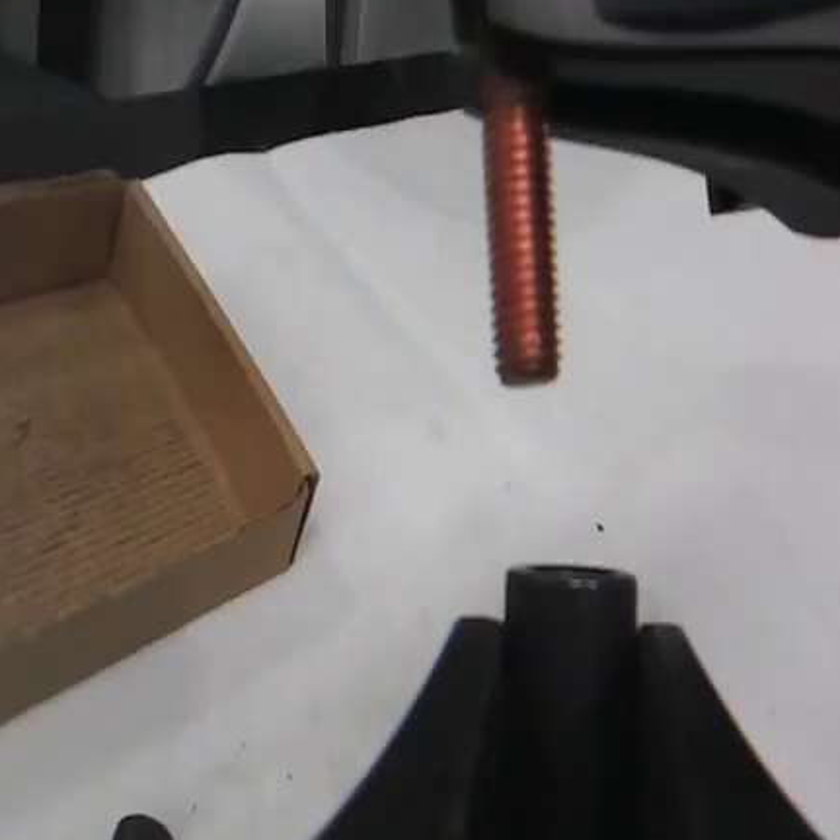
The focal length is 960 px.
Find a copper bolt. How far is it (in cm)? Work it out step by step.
Location: (517, 234)
Endpoints: (512, 79), (528, 383)
Span in the image = √((528 − 512)² + (383 − 79)²) = 304 px
True span ≈ 3.5 cm
Distance = focal length × true span / span in the image = 960 × 3.5 / 304 = 11.1 cm
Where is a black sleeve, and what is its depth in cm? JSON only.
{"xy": [570, 601], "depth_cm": 11.3}
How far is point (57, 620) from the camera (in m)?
0.255
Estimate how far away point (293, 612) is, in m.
0.319
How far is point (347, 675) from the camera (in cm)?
30.8
